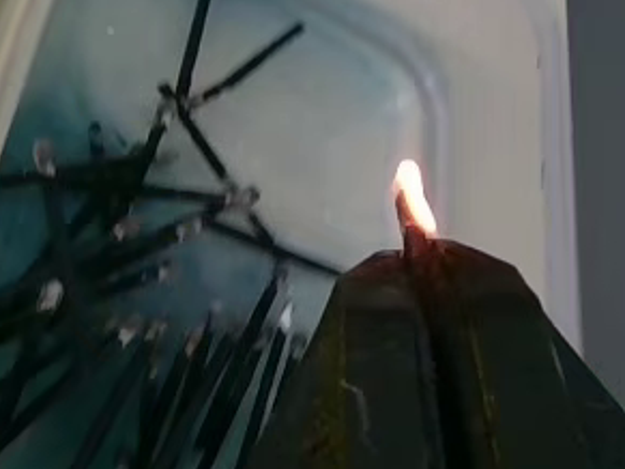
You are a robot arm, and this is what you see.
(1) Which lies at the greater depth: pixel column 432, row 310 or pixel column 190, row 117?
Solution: Pixel column 190, row 117.
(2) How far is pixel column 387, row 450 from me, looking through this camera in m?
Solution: 0.064 metres.
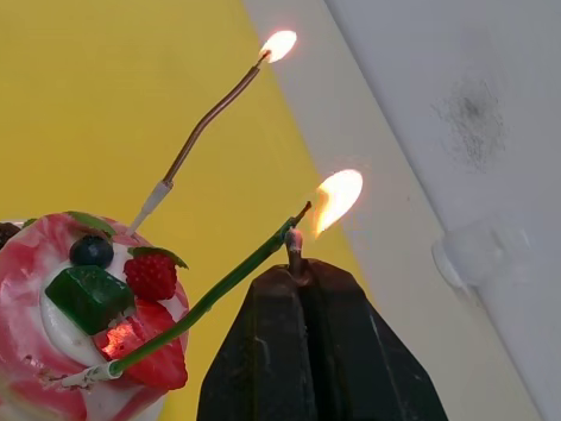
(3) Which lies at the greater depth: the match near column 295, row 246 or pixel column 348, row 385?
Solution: The match near column 295, row 246.
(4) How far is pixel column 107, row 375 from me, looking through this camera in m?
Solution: 0.129 metres.
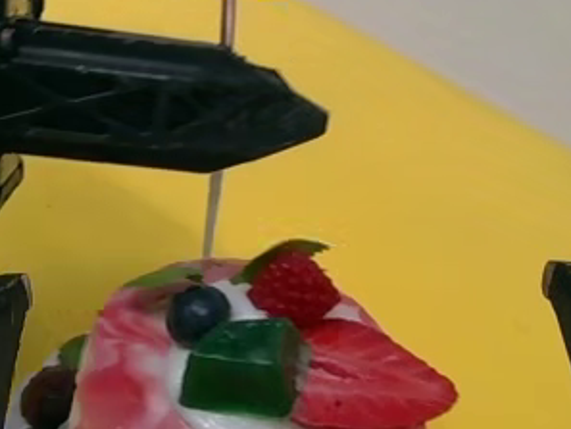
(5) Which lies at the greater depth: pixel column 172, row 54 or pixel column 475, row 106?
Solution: Pixel column 475, row 106.
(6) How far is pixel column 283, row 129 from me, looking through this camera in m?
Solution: 0.164 metres.
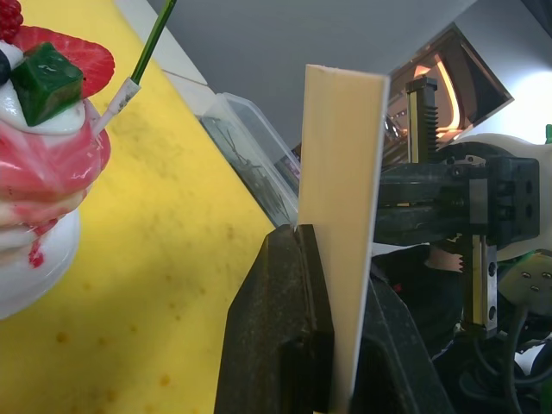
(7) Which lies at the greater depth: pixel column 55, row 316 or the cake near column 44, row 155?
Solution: Pixel column 55, row 316.
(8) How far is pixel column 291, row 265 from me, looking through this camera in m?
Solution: 0.070 metres.
